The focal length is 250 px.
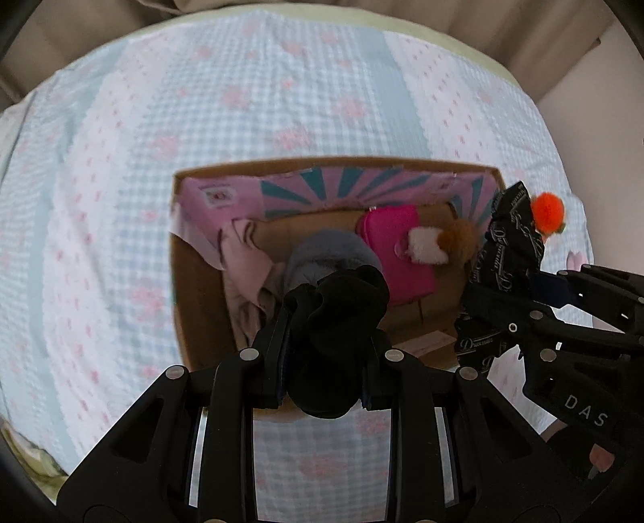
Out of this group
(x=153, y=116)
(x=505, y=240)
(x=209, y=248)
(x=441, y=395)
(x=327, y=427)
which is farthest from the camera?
(x=153, y=116)

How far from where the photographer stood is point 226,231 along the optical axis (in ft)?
0.731

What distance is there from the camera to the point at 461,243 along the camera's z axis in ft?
0.747

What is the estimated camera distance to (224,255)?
0.219 meters

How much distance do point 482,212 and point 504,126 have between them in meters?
0.323

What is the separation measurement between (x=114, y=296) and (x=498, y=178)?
45.4cm

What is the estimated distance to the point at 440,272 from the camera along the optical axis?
0.275 m

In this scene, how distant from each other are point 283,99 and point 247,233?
7.96 inches

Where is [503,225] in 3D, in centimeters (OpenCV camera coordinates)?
(10.2, -1.3, 11.2)

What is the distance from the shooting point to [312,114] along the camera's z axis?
0.295 meters

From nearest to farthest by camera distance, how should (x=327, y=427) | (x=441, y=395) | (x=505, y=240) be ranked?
(x=441, y=395) < (x=505, y=240) < (x=327, y=427)

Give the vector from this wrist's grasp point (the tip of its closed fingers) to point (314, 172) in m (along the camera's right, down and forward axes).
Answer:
(-0.006, -0.093, 0.054)

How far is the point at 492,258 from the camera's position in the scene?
0.117 m

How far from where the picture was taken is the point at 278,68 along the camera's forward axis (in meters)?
0.303

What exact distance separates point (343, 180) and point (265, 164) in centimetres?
6.9

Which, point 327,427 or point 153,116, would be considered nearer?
point 327,427

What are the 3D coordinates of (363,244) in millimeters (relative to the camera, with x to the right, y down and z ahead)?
(35, -3, 207)

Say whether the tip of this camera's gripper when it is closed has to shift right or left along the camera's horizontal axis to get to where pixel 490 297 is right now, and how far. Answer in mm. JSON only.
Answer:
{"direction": "right", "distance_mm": 91}

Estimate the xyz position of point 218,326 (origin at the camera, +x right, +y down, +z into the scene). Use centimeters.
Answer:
(-8.7, 6.5, 18.7)

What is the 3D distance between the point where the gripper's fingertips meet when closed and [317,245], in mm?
80

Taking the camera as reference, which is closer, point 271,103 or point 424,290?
point 424,290

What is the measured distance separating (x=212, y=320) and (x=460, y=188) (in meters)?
0.290

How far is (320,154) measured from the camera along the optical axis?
0.288m

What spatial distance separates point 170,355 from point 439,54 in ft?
2.385

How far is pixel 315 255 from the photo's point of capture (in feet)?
0.630

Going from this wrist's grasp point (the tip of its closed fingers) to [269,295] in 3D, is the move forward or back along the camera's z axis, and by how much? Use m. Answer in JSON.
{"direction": "forward", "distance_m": 0.055}

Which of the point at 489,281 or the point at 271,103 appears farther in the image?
the point at 271,103
